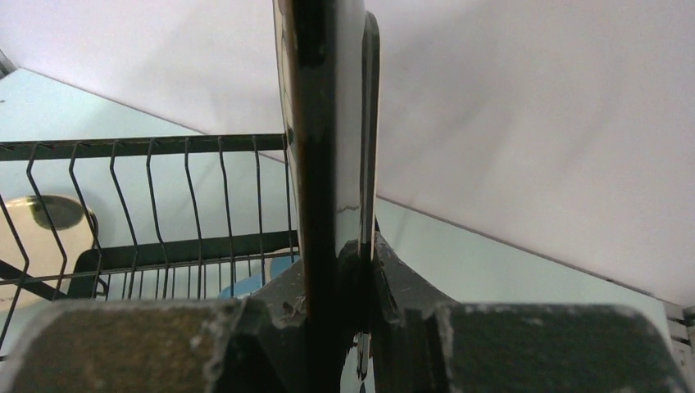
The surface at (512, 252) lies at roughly 531 mm from the camera.
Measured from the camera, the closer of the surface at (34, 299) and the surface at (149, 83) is the surface at (34, 299).
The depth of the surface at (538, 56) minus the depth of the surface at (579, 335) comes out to 288 mm.
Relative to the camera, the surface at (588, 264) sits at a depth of 525 mm.
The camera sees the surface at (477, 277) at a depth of 499 mm.
